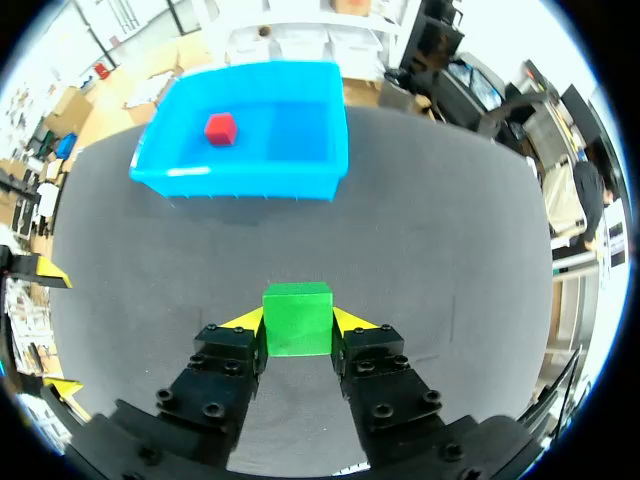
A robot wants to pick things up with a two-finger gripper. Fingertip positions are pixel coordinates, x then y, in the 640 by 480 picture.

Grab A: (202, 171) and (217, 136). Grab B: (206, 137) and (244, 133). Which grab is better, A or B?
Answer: B

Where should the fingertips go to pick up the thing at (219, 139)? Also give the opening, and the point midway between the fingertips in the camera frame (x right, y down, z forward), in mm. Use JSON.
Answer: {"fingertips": [[202, 134], [249, 136]], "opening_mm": 74, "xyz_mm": [-109, -128, 239]}

